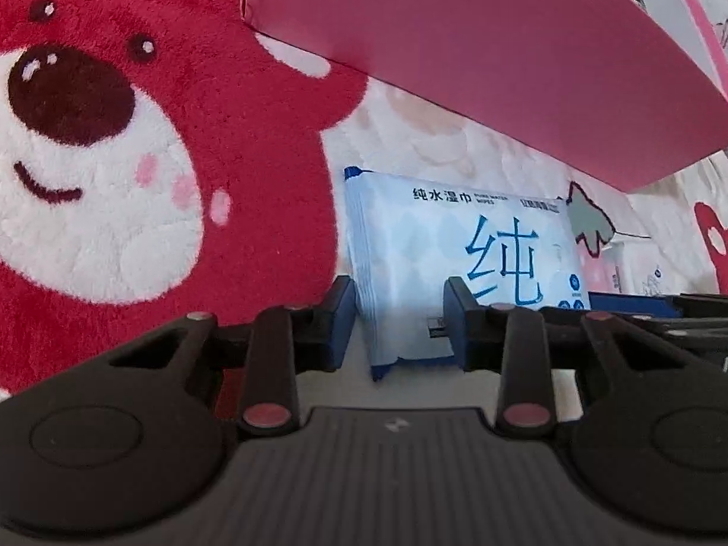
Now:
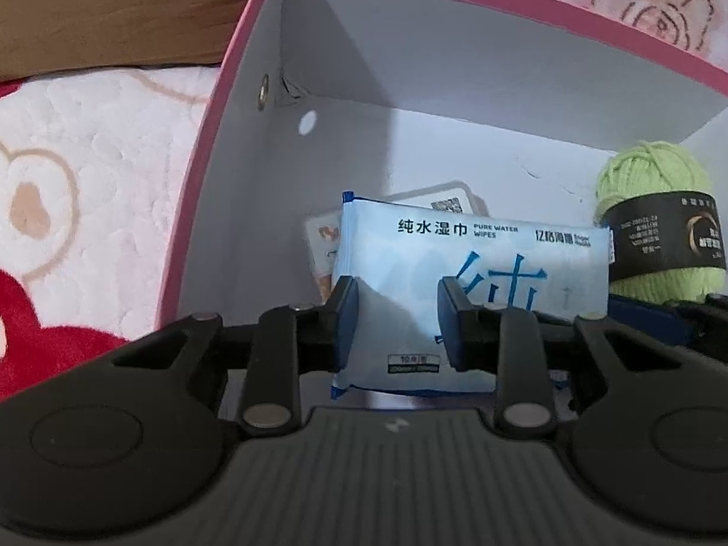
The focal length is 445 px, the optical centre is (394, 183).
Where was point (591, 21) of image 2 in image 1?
out of view
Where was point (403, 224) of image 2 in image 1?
moved
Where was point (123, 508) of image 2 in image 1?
on the gripper
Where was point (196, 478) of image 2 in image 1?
on the gripper
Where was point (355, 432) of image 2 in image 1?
on the gripper
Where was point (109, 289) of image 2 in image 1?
out of view
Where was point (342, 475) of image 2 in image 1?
on the gripper
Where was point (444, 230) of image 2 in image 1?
moved
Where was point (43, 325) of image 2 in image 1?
out of view
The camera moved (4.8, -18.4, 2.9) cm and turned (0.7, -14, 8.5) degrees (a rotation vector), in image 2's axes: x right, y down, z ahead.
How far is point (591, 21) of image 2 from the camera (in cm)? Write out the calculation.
Same point in image 1: out of view, so can't triangulate
Depth by eye ≈ 18.9 cm
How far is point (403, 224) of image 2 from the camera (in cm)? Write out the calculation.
Same point in image 1: it moved, so can't triangulate
Depth by eye ≈ 15.6 cm
